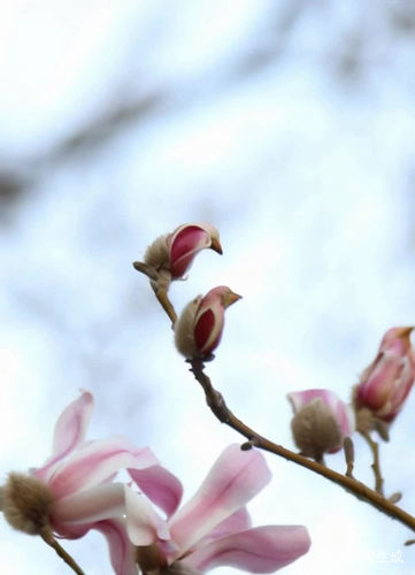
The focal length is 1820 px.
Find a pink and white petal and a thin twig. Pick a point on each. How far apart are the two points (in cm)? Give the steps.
Pink and white petal: pixel (97, 465), depth ≈ 85.6 cm
Thin twig: pixel (375, 462), depth ≈ 88.2 cm
Gap across the image ≈ 13.3 cm
Depth gap = 88.2 − 85.6 = 2.6 cm
Straight-line distance = √(gap across the image² + depth gap²) = √(13.3² + 2.6²) = 13.6 cm
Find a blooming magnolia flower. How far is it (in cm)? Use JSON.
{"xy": [178, 251], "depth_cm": 97.6}
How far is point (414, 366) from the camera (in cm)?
88.2
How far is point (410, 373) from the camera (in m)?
0.882
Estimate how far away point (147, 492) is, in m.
0.865
